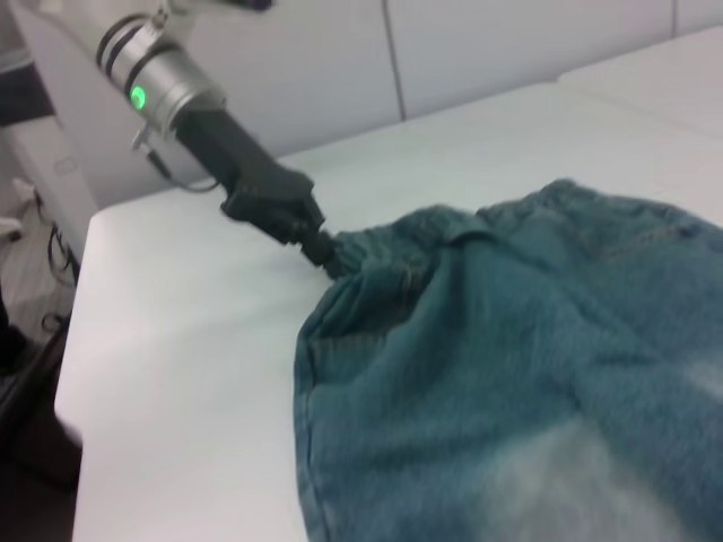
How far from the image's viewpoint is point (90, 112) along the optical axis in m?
0.774

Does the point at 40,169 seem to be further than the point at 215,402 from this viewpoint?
Yes

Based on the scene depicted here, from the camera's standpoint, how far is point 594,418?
33.5 cm

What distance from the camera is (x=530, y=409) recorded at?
354 mm

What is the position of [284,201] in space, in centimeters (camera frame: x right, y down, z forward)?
(-5.7, -4.8, 46.2)

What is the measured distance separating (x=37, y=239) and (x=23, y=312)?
65.2cm

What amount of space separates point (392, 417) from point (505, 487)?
0.249 feet

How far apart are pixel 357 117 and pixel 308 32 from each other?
0.384 ft

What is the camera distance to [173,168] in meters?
0.832

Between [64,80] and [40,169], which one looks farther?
[40,169]

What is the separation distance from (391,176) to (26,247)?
2.438m

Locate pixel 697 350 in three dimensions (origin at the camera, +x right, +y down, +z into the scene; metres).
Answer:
(0.176, 0.042, 0.371)

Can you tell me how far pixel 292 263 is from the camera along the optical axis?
57.9 cm

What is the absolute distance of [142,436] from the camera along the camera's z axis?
42.0 cm

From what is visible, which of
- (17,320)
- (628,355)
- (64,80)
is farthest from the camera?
(17,320)

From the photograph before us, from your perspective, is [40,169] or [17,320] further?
[17,320]

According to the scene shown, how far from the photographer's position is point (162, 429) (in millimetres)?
421

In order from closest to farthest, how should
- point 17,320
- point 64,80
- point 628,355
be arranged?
1. point 628,355
2. point 64,80
3. point 17,320

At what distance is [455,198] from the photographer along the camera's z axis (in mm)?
623

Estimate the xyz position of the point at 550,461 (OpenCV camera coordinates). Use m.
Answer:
(0.086, 0.089, 0.325)

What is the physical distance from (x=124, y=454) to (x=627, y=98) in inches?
24.53

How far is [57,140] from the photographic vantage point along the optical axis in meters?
1.415

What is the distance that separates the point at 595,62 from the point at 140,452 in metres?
0.747
